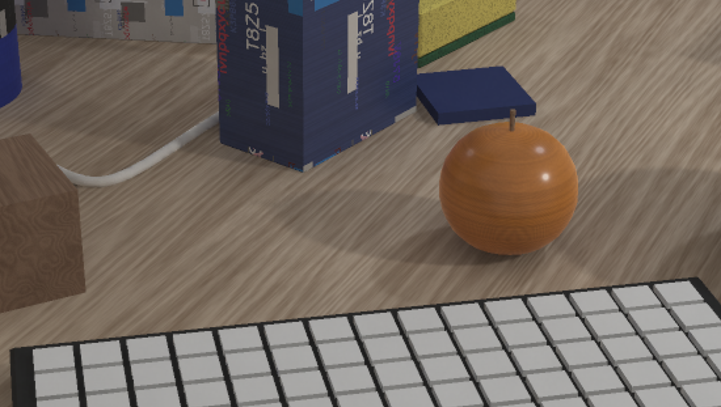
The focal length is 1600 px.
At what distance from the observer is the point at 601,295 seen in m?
0.688

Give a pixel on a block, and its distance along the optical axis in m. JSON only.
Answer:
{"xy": [13, 223], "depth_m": 0.685}

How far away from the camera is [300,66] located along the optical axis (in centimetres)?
80.1

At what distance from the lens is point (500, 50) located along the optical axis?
983mm

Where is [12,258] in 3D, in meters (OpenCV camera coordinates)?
(-0.152, 0.024, 0.692)

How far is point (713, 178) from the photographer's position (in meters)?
0.828

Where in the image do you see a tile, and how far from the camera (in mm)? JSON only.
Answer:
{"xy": [472, 96], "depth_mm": 901}

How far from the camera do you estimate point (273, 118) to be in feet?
2.713

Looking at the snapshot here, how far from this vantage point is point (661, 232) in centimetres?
77.5

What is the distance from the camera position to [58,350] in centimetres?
64.3

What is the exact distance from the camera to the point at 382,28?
84.7 centimetres
